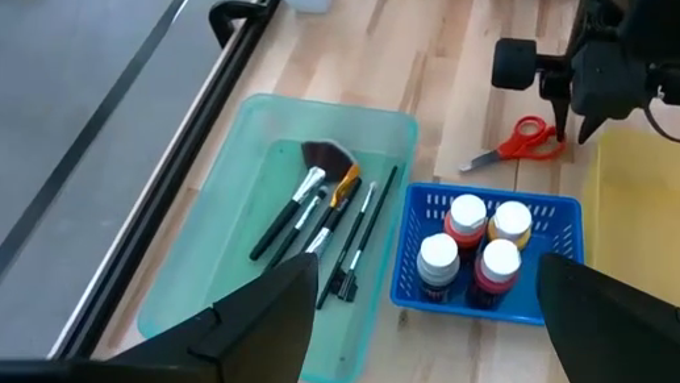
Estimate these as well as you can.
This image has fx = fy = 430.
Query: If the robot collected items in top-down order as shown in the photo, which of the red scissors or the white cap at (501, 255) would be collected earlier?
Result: The red scissors.
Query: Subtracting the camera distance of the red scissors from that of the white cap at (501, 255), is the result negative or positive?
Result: Negative.
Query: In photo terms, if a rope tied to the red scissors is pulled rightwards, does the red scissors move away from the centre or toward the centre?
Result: Away from the centre.
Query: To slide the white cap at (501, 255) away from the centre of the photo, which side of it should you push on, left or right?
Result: Left.
